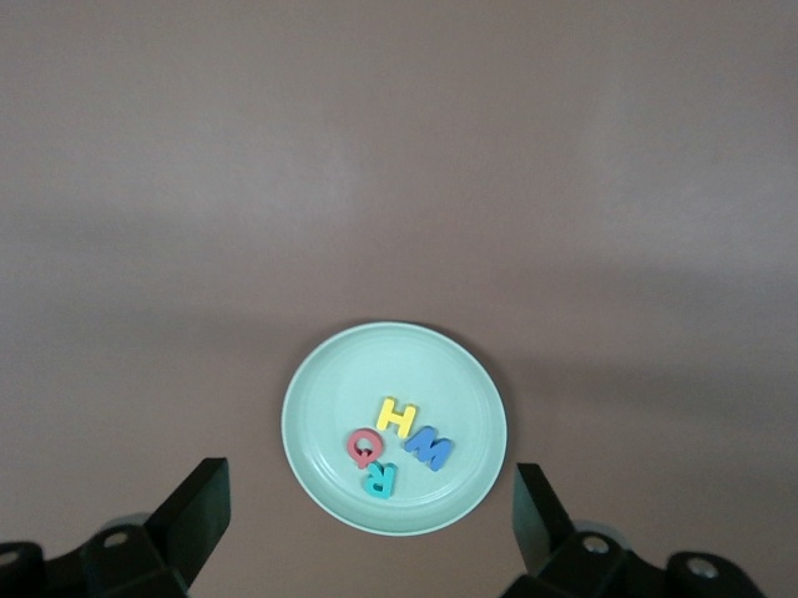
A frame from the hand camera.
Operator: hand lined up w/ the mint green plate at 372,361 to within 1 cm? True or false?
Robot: false
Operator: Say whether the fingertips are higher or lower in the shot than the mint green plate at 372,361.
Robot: In the shot, the fingertips appear lower than the mint green plate at 372,361.
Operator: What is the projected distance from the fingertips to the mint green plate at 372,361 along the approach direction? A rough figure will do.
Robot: Estimated 0.28 m.
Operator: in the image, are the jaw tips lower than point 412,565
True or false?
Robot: False.
